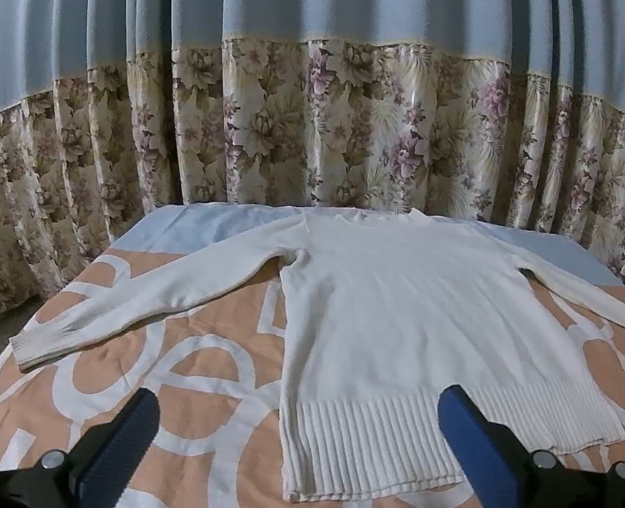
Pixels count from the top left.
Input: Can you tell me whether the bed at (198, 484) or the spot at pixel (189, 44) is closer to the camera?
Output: the bed at (198, 484)
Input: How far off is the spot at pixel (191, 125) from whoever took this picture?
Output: 832 mm
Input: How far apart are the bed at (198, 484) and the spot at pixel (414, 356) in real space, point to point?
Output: 237 mm
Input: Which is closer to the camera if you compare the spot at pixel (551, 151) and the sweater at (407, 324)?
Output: the sweater at (407, 324)
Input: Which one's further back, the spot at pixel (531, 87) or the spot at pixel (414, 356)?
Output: the spot at pixel (531, 87)
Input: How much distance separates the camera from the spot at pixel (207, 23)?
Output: 711 mm
